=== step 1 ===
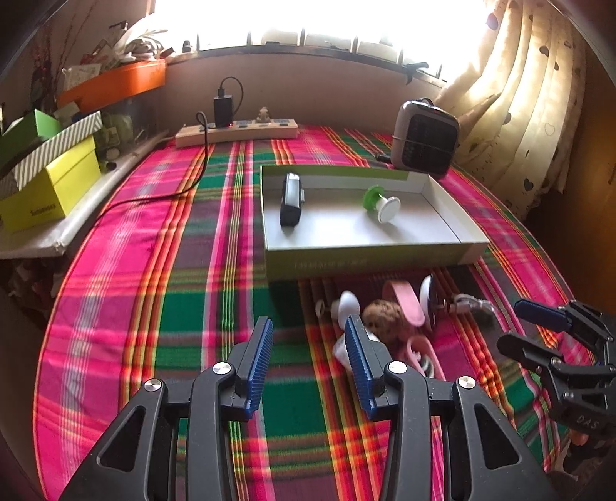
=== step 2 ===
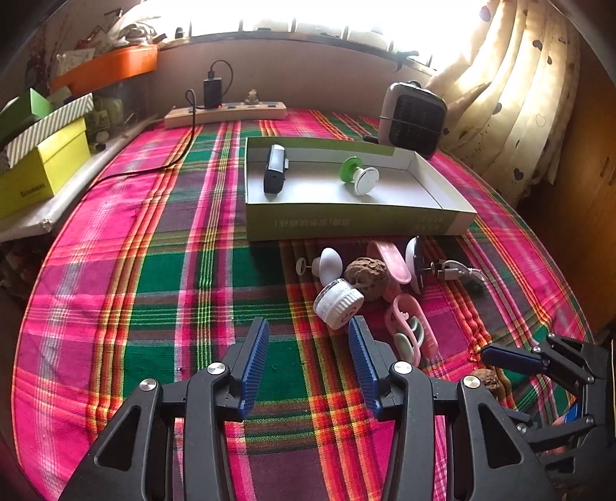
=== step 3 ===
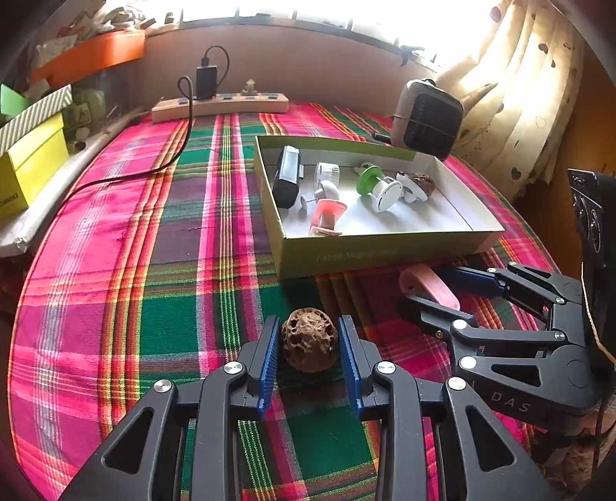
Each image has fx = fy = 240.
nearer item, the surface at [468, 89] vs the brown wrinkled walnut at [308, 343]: the brown wrinkled walnut at [308, 343]
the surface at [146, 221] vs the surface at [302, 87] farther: the surface at [302, 87]
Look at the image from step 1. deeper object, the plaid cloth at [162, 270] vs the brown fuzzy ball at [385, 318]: the plaid cloth
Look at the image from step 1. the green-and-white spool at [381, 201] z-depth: 0.25 m
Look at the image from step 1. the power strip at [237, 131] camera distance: 0.40 m
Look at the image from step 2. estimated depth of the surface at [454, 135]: 0.57 m
